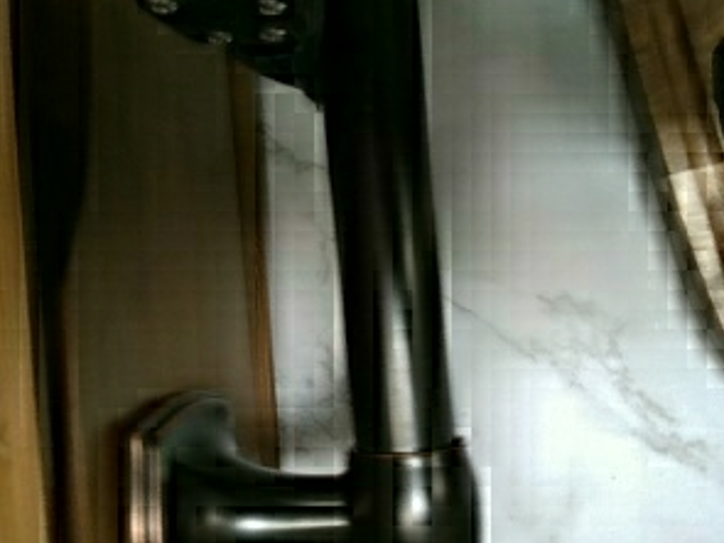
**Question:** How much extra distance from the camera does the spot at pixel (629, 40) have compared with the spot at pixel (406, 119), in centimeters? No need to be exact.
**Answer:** 6

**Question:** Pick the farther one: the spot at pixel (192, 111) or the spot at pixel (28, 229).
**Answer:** spot at pixel (192, 111)

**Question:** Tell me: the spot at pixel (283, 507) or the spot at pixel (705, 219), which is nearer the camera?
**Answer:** spot at pixel (283, 507)

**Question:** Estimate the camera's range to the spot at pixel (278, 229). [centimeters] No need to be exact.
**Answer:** 24

